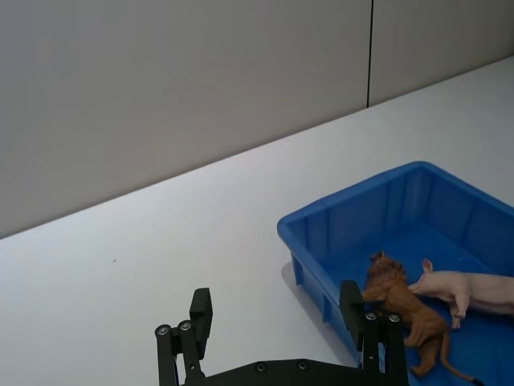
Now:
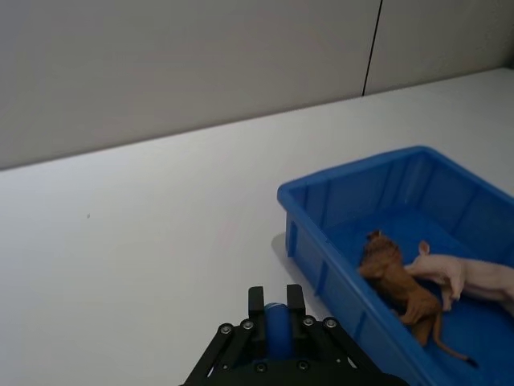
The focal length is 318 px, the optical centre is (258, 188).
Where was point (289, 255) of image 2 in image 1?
[298, 283]
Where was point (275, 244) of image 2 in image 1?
[284, 273]
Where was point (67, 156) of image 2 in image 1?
[90, 203]
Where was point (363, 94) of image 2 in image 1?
[367, 105]
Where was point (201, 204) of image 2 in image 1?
[214, 238]
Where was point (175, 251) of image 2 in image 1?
[191, 287]
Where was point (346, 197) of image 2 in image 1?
[347, 221]
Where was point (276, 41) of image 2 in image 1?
[272, 70]
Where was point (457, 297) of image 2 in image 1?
[462, 315]
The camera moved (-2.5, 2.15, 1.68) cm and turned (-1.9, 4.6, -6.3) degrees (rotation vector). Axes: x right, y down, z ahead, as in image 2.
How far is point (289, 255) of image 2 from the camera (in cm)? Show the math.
Same point in image 1: (298, 283)
Lens distortion: small
With the camera's turn undone = (298, 283) rotated by (1.9, -4.6, 6.3) degrees = (262, 274)
Parallax in x = 262 - 289 = -27 px
Pixels from centre = 262 - 258 = 4 px
Depth = (focal length * move right - pixels from centre * move ahead) / parallax = (318 * (-2.5) - 4 * 1.68) / (-27) = (-795 - 6.72) / (-27) = -801.72 / (-27) = 29.7 cm
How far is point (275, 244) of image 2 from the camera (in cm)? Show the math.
Same point in image 1: (284, 273)
Lens distortion: small
With the camera's turn undone = (284, 273) rotated by (1.9, -4.6, 6.3) degrees = (250, 263)
Parallax in x = 250 - 275 = -25 px
Pixels from centre = 250 - 258 = -8 px
Depth = (focal length * move right - pixels from centre * move ahead) / parallax = (318 * (-2.5) - (-8) * 1.68) / (-25) = (-795 - (-13.44)) / (-25) = -781.56 / (-25) = 31.3 cm
